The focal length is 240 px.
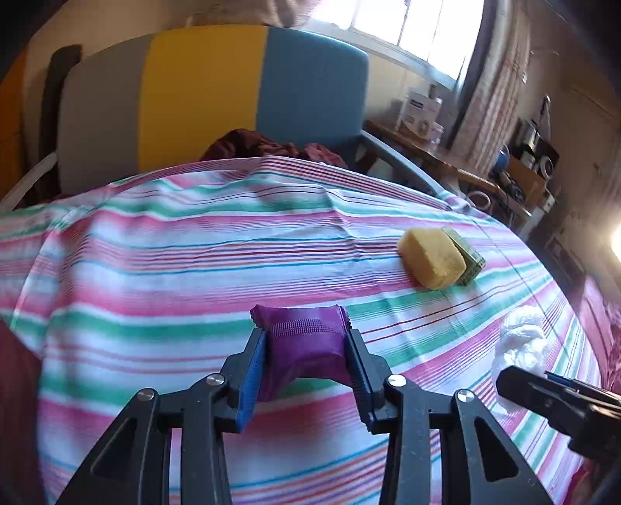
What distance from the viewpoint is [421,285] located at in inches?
8.59

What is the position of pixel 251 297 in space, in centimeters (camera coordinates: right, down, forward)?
(-3.9, 1.9, 16.9)

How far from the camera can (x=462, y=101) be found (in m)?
0.90

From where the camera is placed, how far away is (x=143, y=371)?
109 mm

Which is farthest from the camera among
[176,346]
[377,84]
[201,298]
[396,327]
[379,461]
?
[377,84]

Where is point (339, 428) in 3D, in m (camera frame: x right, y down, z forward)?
(0.020, 0.091, 0.115)

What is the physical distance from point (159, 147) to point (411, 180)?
75.1 cm

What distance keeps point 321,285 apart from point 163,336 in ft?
0.41

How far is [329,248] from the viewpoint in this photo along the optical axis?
0.737 feet

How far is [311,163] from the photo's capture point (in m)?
0.32

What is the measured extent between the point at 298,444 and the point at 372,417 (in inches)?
2.60

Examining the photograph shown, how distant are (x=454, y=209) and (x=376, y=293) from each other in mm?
410

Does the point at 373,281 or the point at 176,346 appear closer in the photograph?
the point at 176,346

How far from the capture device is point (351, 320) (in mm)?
173

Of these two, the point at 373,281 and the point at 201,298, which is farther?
the point at 373,281

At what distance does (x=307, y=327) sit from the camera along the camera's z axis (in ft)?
0.37

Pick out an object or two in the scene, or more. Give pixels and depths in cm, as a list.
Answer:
- sponge (431,258): 20.0 cm
- purple packet (305,342): 10.7 cm
- cloth (175,249): 18.1 cm

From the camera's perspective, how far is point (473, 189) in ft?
2.64
